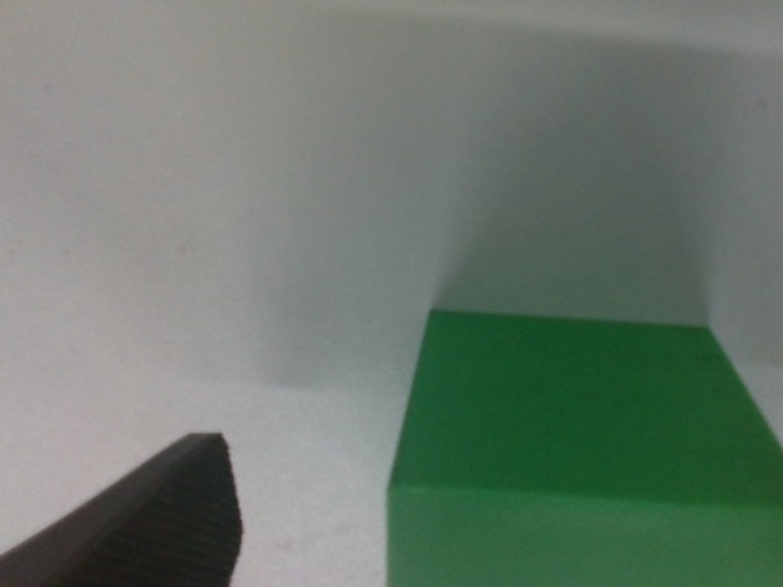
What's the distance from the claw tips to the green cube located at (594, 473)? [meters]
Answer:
The gap is 0.030m.
